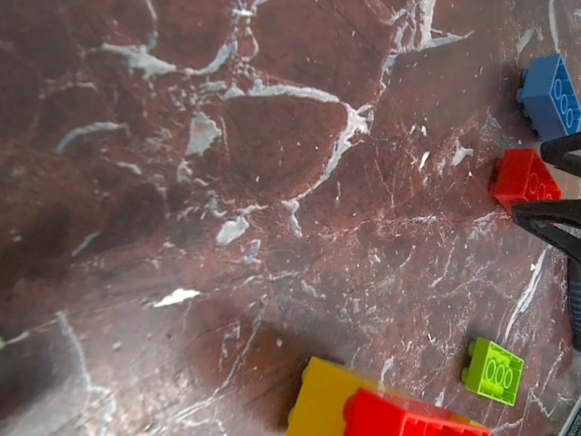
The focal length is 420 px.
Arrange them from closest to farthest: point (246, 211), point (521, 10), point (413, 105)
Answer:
point (246, 211) → point (413, 105) → point (521, 10)

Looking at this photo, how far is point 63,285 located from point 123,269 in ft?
0.05

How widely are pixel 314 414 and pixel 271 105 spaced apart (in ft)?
0.36

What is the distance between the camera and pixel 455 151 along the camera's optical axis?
236 millimetres

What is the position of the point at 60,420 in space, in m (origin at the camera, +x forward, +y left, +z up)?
(0.120, 0.062, -0.052)

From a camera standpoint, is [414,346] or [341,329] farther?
[414,346]

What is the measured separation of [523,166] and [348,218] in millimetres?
148

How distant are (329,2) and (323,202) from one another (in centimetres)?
7.6

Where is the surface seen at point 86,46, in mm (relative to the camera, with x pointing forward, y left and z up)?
(117, 53, 43)

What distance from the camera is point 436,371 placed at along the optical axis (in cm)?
24.1

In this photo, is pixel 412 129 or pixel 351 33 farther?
pixel 412 129

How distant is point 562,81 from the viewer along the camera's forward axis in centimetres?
27.7

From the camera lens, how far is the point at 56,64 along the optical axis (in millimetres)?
113

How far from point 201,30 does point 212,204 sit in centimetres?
5.2

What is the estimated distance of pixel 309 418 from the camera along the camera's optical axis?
15.8 cm

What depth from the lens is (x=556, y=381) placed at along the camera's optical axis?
0.39 metres

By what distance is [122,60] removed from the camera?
4.82 inches

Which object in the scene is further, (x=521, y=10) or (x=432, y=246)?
(x=521, y=10)

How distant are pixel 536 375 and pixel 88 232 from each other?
1.248 ft

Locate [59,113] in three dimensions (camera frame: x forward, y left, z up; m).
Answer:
(0.114, 0.059, 0.025)

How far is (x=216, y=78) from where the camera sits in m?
0.14

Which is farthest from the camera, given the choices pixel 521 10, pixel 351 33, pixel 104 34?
pixel 521 10

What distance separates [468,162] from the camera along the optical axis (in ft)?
0.81
